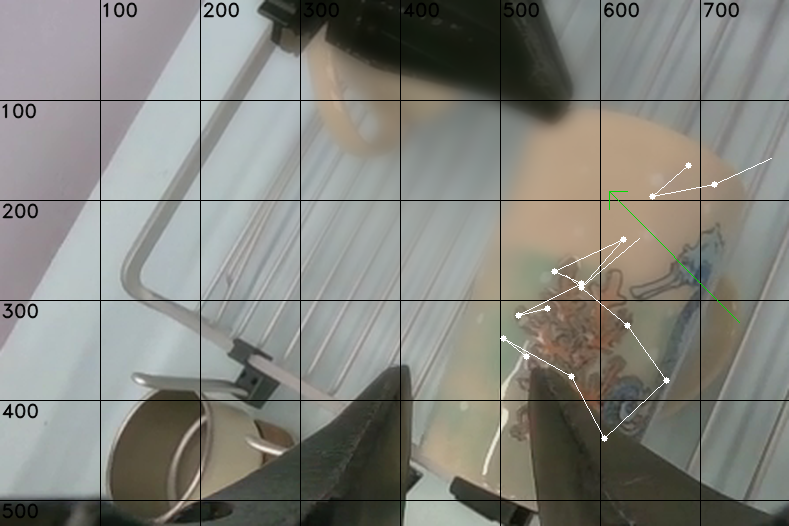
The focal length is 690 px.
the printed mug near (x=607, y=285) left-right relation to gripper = Right
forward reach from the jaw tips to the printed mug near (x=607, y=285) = 7.4 cm
